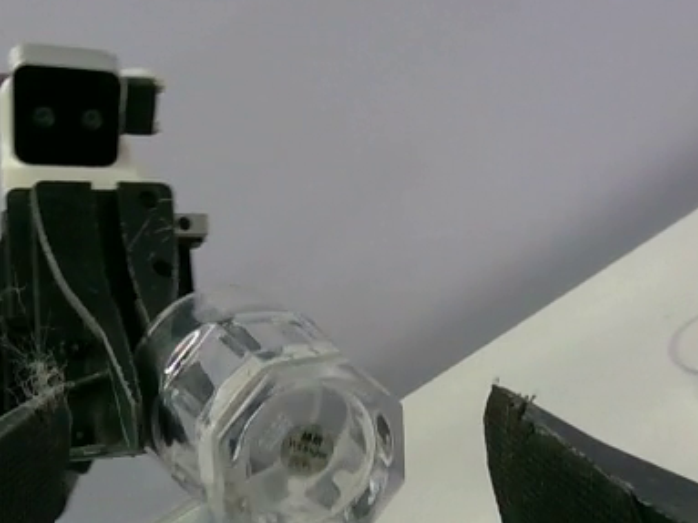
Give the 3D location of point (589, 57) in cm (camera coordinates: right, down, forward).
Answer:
(22.6, -19.2, 70.9)

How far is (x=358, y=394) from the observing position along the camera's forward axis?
0.502ft

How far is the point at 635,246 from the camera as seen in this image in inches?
30.40

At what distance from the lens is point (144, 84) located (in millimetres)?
281

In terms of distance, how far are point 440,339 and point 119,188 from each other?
582 millimetres

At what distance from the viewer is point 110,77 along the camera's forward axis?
0.886 feet

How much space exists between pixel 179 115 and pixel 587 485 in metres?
0.594

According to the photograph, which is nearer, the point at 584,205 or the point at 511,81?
the point at 511,81

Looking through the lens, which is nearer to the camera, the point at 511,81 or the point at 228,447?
the point at 228,447

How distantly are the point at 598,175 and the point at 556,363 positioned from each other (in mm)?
213

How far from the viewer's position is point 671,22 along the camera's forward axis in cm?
71.3

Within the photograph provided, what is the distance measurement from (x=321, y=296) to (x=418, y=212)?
0.130 m

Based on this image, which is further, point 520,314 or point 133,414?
point 520,314

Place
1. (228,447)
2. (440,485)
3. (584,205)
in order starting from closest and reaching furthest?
(228,447), (440,485), (584,205)

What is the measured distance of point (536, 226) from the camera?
768mm

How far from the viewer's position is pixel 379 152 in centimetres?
69.8

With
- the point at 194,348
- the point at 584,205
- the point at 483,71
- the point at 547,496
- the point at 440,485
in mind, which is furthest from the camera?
the point at 584,205

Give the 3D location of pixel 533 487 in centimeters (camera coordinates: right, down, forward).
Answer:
(3.1, 3.9, 12.3)

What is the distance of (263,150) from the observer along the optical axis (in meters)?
0.671

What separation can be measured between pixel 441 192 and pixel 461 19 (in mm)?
162

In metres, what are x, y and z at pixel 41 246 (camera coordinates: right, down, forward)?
(-0.105, -0.005, 0.236)

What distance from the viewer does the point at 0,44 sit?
1.903 feet

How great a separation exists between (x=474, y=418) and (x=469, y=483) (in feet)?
0.250
